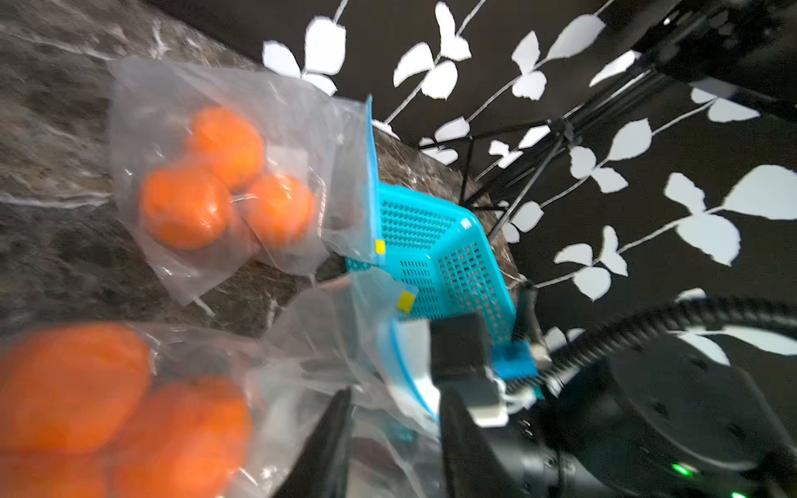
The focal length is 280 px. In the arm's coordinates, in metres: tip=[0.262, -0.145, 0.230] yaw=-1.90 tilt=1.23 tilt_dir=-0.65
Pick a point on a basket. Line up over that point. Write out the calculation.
Basket: pixel (438, 253)
Going straight down, the gripper lands at: (216, 437)
Offset right in the image ~ 0.277 m
Offset up in the image ~ 0.278 m
Image right, in the arm's axes = (cos(yaw), sin(yaw)) = (cos(-1.90), sin(-1.90)) = (-0.323, -0.946)
Image up, in the arm's axes = (-sin(yaw), cos(yaw)) = (0.946, -0.323)
Move = offset right * image right + offset up * image up = 0.277 * (-0.323, -0.946) + 0.278 * (0.946, -0.323) = (0.174, -0.352) m
Goal = tip + move = (0.262, -0.145) + (0.174, -0.352) = (0.436, -0.497) m
Length of the move = sqrt(0.174**2 + (-0.352)**2) = 0.393 m
Lined up before the move (within 0.02 m)? 0.393 >= 0.02, so no
